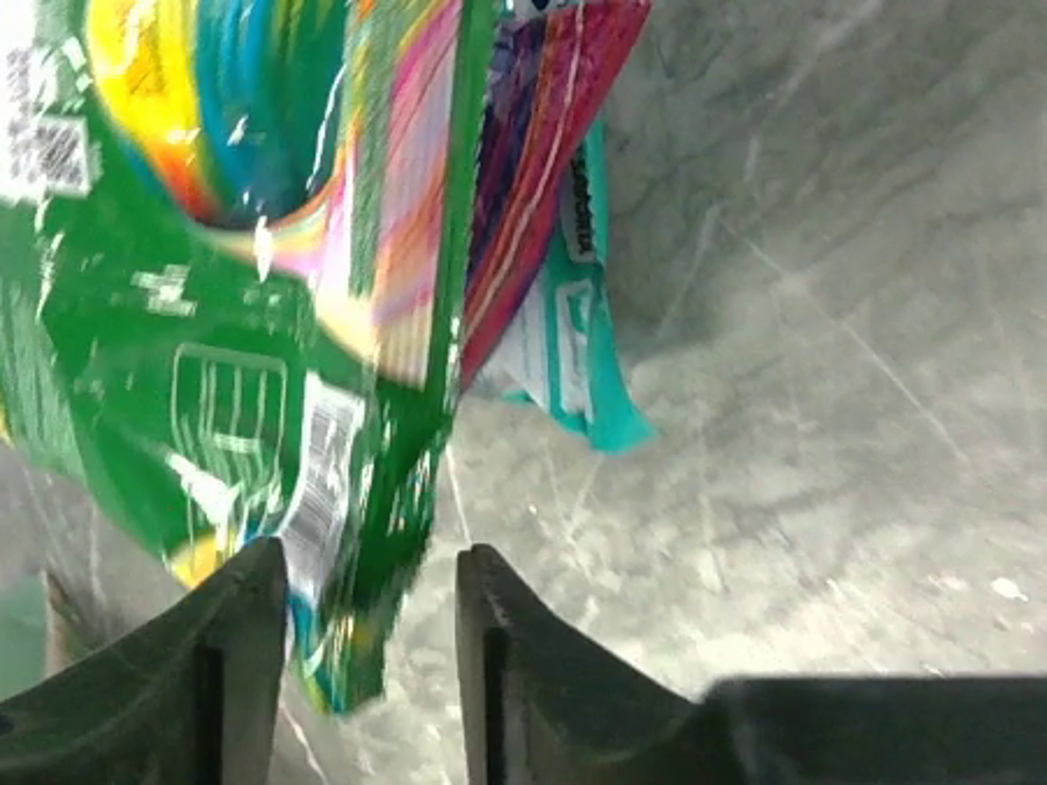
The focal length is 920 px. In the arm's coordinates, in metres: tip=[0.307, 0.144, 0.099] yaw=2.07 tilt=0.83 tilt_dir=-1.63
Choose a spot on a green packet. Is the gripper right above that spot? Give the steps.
Green packet: pixel (205, 177)
Spot straight below the gripper: (388, 551)
Offset right in the image ≈ -0.033 m
Offset up in the image ≈ 0.056 m
Image right, in the arm's axes = (cos(yaw), sin(yaw)) = (cos(2.07), sin(2.07)) = (-0.479, 0.878)
Image up, in the arm's axes = (-sin(yaw), cos(yaw)) = (-0.878, -0.479)
Move = offset right × image right + offset up × image up = -0.033 × (-0.479, 0.878) + 0.056 × (-0.878, -0.479) = (-0.033, -0.056) m
New position = tip + move = (0.307, 0.144) + (-0.033, -0.056) = (0.274, 0.088) m
Distance to move = √((-0.033)² + (-0.056)²) = 0.065 m
Lined up (within 0.02 m)? 0.065 ≥ 0.02, so no
